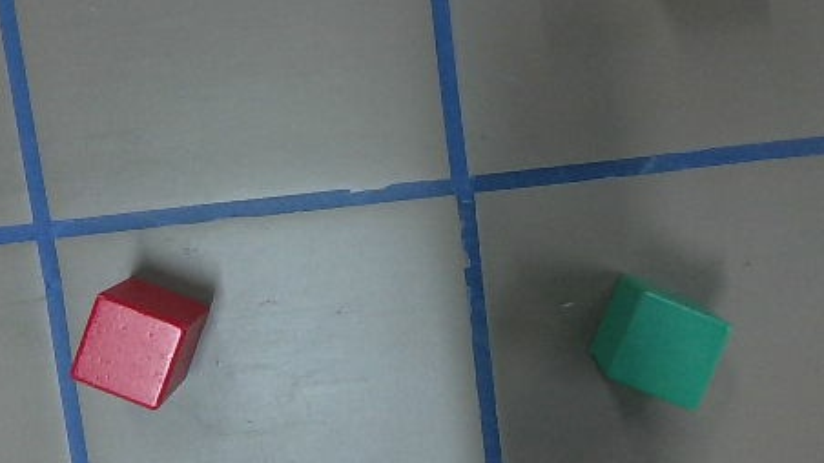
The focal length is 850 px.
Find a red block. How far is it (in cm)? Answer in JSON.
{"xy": [141, 338], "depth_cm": 43.1}
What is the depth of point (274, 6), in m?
0.459
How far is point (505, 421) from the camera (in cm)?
48.1
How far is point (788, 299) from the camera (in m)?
0.470
